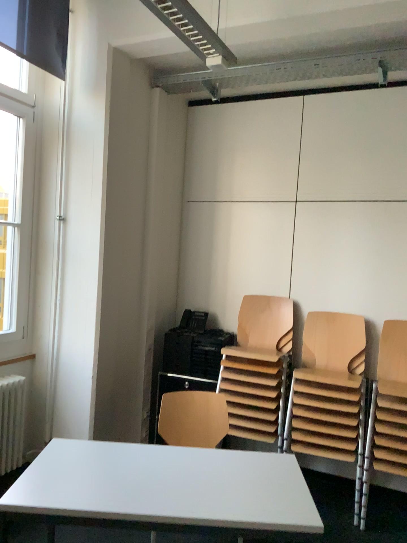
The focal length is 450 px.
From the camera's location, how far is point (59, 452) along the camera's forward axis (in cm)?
203

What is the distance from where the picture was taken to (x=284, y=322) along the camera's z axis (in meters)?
3.47

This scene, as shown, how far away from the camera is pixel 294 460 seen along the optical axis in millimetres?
2533

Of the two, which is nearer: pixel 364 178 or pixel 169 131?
pixel 364 178

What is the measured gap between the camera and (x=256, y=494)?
5.90 ft

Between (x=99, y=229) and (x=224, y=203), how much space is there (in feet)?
3.98

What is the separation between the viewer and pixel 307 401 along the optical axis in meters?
2.97

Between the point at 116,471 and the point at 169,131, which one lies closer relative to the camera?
the point at 116,471

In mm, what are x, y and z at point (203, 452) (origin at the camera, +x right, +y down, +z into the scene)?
(4, 875, 2123)

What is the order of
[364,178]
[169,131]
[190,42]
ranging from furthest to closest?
[169,131] → [364,178] → [190,42]

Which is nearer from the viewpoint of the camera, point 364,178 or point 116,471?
point 116,471

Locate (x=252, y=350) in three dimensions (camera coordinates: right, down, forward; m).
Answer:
(0.38, 0.66, 3.51)

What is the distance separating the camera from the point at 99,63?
301 cm

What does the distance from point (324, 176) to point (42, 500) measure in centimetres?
283

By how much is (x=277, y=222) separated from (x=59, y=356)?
1.94m

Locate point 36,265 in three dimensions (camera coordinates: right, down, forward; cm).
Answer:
(-116, 0, 315)

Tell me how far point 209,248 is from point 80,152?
1.36 m

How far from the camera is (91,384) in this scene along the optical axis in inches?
121

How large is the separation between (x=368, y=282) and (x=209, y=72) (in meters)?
1.96

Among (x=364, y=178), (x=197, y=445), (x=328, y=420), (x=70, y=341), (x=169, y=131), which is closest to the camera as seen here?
(x=197, y=445)

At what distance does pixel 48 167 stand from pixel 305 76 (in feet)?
6.57

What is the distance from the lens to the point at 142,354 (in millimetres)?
3451

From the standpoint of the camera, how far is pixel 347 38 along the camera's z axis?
9.17ft
